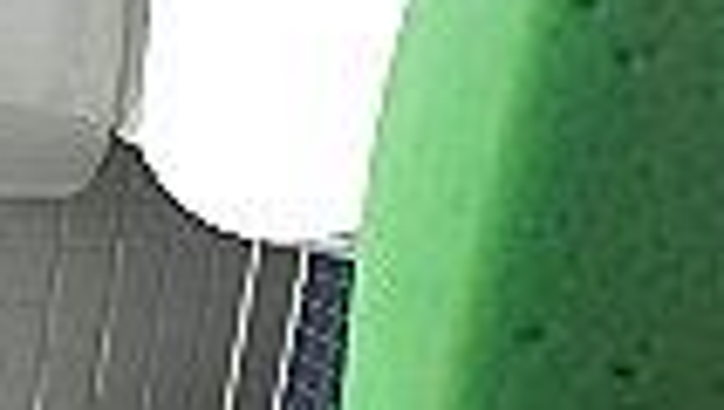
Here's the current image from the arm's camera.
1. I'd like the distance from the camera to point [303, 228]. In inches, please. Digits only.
13.9
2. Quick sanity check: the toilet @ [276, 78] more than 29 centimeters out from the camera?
Yes
